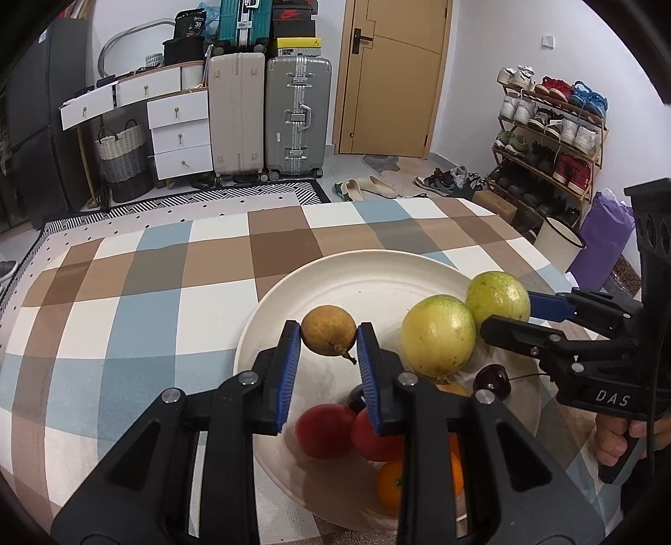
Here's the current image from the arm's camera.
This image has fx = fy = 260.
I need to know: is the longan at (x=328, y=330) over 0.6 ft from the camera? (yes/no)
=> no
Which lies at the greater depth: the point at (x=413, y=132) or the point at (x=302, y=186)?
=> the point at (x=413, y=132)
Between the point at (x=427, y=148) and the point at (x=142, y=116), which is further from where the shot was taken?
=> the point at (x=427, y=148)
Pick the farther one: the point at (x=134, y=187) or the point at (x=182, y=279).
=> the point at (x=134, y=187)
What depth would a depth sensor at the camera report for the point at (x=128, y=159) in feet?
=> 4.3 ft
Between the point at (x=302, y=186) and the longan at (x=328, y=330), how far is it in feet?
=> 5.5 ft
